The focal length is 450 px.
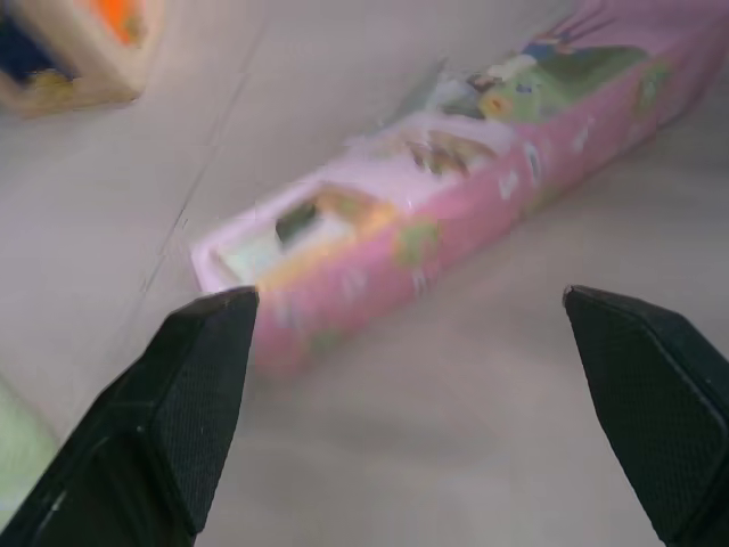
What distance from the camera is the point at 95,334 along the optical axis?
247 millimetres

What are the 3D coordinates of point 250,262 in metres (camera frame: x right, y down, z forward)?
(-0.046, -0.005, 0.179)

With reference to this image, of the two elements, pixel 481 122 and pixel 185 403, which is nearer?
pixel 185 403

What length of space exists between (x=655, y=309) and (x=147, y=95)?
371 millimetres

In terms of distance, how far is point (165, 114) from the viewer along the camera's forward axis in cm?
32.5

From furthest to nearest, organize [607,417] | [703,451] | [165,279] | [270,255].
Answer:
[165,279] > [270,255] > [607,417] > [703,451]

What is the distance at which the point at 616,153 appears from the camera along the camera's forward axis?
0.221 meters

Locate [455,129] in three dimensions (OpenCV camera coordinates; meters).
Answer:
(0.039, -0.064, 0.196)

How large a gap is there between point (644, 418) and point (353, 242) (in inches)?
4.68

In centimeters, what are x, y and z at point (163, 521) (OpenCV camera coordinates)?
(-2.9, 3.5, 6.4)

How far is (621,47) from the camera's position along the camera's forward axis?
195mm

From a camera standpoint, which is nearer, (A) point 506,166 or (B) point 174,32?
(A) point 506,166

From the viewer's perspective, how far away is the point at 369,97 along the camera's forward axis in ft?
0.926

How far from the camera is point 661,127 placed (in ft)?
0.743

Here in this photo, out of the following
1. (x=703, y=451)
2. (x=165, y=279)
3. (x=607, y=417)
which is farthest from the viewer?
(x=165, y=279)

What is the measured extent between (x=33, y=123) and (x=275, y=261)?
1.022 ft

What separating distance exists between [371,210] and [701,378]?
132 millimetres

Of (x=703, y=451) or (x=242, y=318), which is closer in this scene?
(x=703, y=451)

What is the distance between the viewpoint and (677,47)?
189 mm

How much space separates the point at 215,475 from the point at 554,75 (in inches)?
7.98

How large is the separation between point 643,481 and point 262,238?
15.1cm

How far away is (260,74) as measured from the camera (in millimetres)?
322

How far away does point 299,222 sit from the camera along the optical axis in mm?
185
